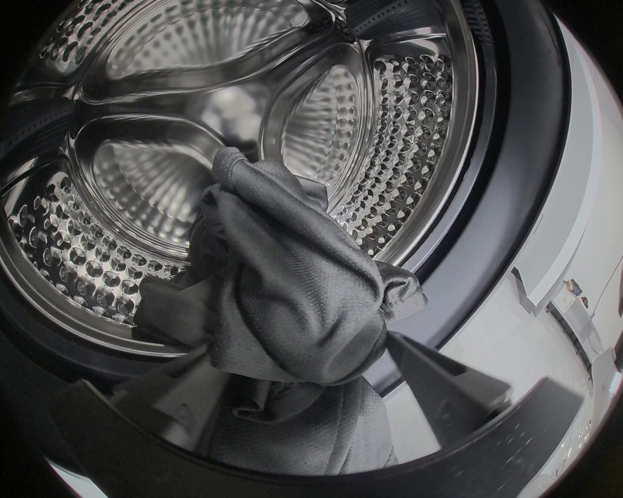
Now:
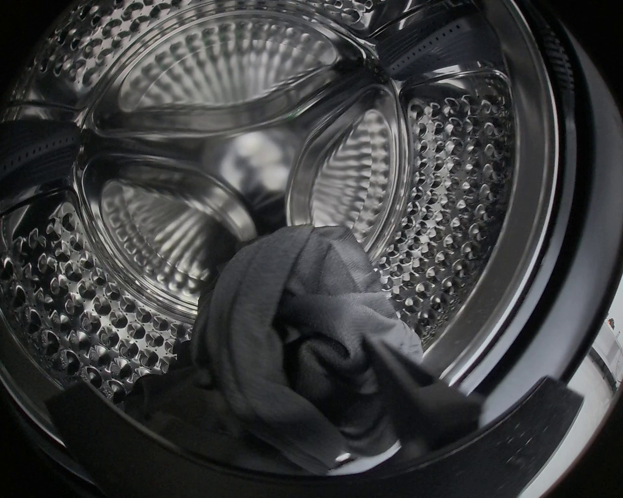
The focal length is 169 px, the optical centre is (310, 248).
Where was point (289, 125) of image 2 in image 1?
[262, 79]
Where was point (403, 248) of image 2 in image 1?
[366, 187]
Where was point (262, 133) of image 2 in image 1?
[239, 87]
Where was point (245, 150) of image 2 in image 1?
[223, 103]
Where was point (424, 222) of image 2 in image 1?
[384, 164]
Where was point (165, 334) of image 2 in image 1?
[160, 274]
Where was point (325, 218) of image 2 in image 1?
[295, 164]
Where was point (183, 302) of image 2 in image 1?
[173, 246]
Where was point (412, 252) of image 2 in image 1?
[373, 190]
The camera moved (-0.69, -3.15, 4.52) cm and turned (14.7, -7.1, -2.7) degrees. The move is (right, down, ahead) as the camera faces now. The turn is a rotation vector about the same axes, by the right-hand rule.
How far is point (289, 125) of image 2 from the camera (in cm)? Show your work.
In image 1: (262, 79)
Lens distortion: too large to triangulate
Estimated depth ≈ 15.5 cm
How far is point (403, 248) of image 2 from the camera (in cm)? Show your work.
In image 1: (366, 187)
Lens distortion: too large to triangulate
Estimated depth ≈ 26.1 cm
